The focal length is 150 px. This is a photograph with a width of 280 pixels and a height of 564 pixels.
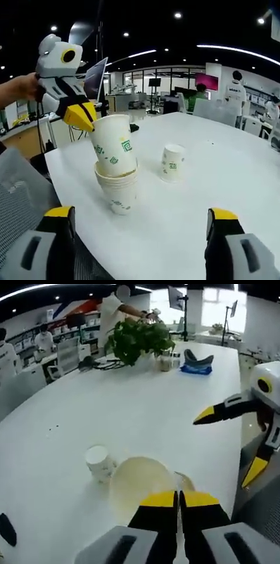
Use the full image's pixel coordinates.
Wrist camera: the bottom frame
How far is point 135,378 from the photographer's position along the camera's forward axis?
2.511 ft

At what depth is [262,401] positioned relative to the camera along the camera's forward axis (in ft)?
0.59

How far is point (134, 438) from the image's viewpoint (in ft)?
1.37

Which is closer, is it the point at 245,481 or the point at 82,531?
the point at 245,481

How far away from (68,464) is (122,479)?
1.003 feet

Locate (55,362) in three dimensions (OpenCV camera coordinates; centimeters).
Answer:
(-178.0, -116.2, 245.6)

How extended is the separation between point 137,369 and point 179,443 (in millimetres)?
614

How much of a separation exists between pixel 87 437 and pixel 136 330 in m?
0.59

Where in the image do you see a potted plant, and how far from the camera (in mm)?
[135, 335], 675 mm

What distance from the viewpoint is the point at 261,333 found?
10.050 ft

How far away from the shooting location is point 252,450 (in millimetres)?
291

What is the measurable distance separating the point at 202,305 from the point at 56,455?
6014 mm

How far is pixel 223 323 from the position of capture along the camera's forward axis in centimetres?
374.9

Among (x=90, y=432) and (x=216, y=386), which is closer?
(x=90, y=432)

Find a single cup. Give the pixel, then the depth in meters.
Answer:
[99,461], 0.263 meters

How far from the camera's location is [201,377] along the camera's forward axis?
695 mm

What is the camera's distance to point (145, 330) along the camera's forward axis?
678mm

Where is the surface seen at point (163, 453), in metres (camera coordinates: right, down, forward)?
(0.057, 0.073, 0.362)

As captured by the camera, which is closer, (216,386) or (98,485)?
(98,485)
